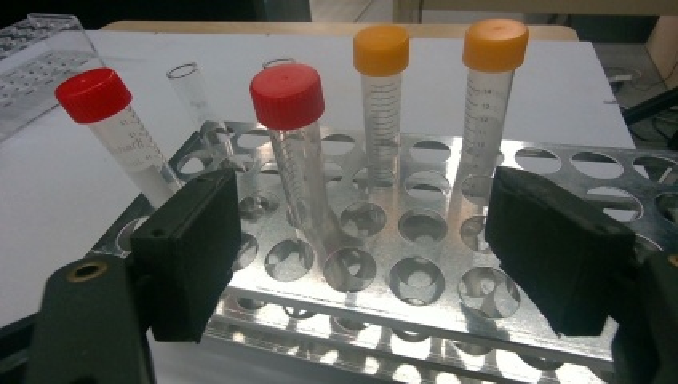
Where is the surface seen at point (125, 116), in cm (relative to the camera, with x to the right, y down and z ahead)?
(-7.8, -2.8, 12.7)

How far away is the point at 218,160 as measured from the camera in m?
0.18

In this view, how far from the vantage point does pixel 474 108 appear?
137 millimetres

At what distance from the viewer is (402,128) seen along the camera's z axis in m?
0.30

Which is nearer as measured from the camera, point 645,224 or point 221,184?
point 221,184

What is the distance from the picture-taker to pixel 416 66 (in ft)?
1.25

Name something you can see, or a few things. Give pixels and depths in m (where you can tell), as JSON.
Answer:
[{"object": "uncapped clear tube", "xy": [195, 100]}, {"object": "red cap", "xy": [288, 98], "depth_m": 0.095}, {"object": "shiny metal rack", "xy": [416, 263], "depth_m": 0.126}]

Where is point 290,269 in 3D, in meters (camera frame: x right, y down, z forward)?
(-0.018, 0.029, 0.130)

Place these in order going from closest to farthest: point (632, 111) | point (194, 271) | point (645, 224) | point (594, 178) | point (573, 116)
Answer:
point (194, 271) → point (645, 224) → point (594, 178) → point (573, 116) → point (632, 111)

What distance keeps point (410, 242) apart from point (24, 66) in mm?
476

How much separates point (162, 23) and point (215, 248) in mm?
719

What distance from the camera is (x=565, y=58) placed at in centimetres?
36.1

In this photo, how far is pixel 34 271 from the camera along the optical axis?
235 mm

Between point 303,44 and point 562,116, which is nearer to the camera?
point 562,116

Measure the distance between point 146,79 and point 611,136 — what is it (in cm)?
49.2

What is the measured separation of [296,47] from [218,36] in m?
0.14

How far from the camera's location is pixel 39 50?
1.328 ft

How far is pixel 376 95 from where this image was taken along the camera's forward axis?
0.455 feet
